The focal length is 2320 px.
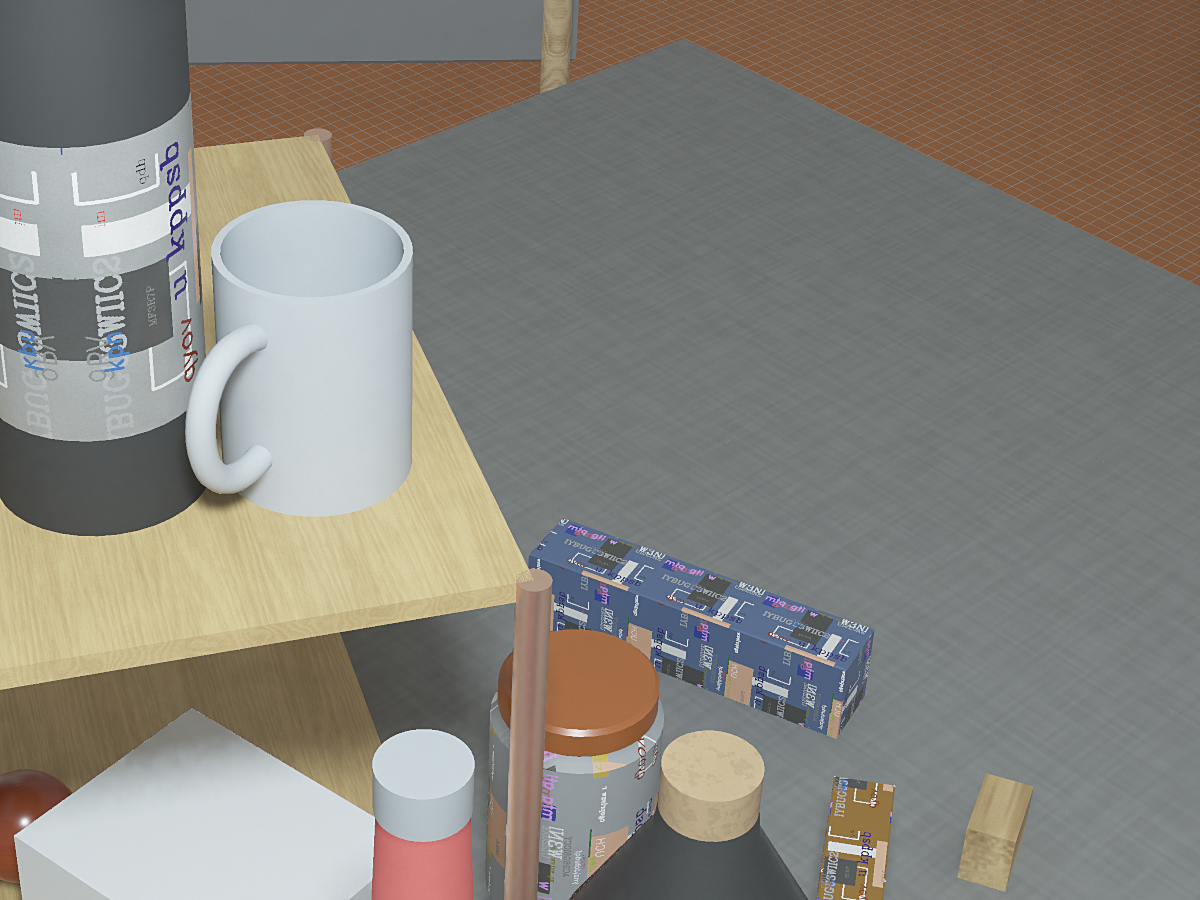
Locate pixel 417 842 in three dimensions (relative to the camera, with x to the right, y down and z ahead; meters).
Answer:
(-0.054, 0.115, 0.681)

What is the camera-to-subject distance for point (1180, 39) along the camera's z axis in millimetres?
3931

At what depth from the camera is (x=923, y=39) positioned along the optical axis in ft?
12.730

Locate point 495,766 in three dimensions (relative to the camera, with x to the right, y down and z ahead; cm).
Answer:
(-4.5, 13.5, 99.3)

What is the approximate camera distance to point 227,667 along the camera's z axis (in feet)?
3.789

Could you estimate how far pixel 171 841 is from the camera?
3.195 ft

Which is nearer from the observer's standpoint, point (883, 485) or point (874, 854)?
point (874, 854)

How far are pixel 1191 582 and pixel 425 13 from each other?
3.863 feet

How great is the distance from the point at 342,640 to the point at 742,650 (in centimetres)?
20.3

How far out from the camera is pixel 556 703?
97.1 cm

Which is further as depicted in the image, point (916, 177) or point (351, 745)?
point (916, 177)

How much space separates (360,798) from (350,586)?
32.4 centimetres

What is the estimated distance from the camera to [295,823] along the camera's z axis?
3.235ft

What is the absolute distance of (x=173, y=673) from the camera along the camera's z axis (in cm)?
114.9

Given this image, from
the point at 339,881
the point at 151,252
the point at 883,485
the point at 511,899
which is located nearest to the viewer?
the point at 151,252

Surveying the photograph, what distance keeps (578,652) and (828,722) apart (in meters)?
0.194

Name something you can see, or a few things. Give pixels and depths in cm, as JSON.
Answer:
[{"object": "jar", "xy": [581, 759], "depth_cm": 96.7}, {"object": "block", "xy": [995, 832], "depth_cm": 105.3}]

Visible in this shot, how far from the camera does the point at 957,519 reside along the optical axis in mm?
1301
